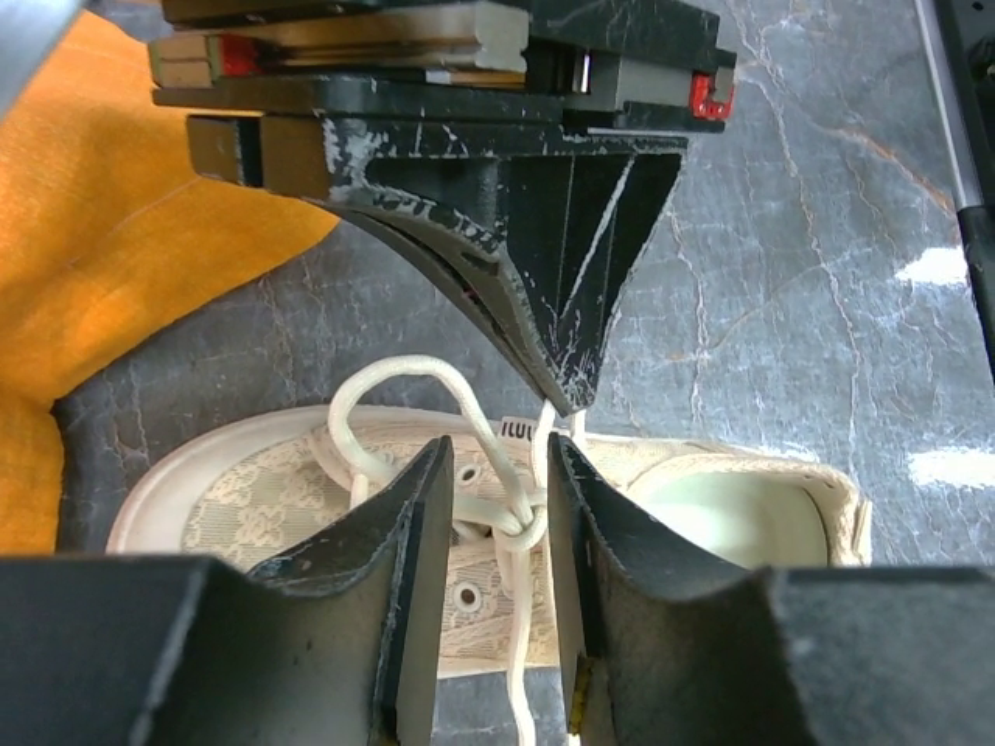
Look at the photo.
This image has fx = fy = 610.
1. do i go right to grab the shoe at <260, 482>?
No.
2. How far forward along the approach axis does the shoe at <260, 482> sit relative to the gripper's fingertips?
Looks like 19 millimetres.
